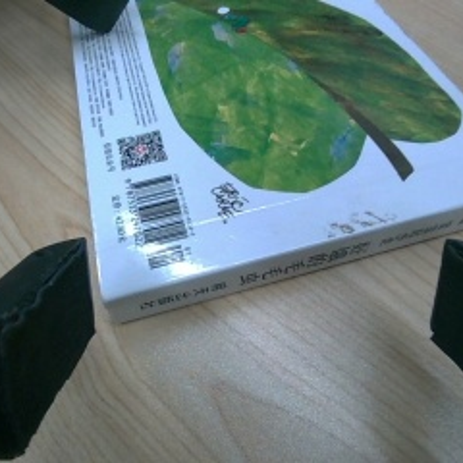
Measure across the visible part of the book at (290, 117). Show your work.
Physical size: about 12.7 cm
Endpoints: (87, 173), (445, 76)
Apparent size = sqrt((445 - 87)^2 + (173 - 76)^2) = 371 px
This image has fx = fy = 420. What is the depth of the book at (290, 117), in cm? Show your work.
Distance = focal length * physical size / apparent size = 420 * 12.7 / 371 = 14.4 cm
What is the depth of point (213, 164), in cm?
13.1
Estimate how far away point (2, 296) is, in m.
0.064
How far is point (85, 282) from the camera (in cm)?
8.3
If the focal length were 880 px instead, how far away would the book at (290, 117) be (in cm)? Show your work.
Distance = focal length * physical size / apparent size = 880 * 12.7 / 371 = 30.1 cm
